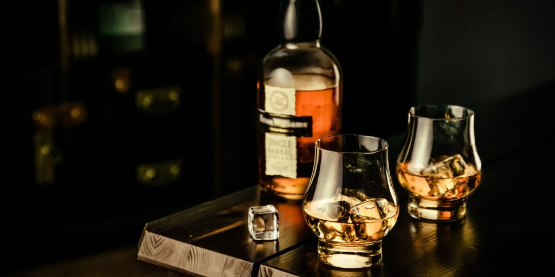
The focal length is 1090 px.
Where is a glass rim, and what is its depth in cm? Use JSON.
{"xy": [353, 152], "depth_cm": 89.3}
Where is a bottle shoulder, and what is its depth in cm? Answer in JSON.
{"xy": [300, 64], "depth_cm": 109.1}
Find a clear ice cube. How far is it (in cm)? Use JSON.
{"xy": [445, 175], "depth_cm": 100.5}
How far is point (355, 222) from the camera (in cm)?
89.2
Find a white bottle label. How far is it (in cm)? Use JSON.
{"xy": [281, 142], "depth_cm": 108.0}
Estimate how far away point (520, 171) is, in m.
1.189
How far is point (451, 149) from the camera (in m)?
1.011
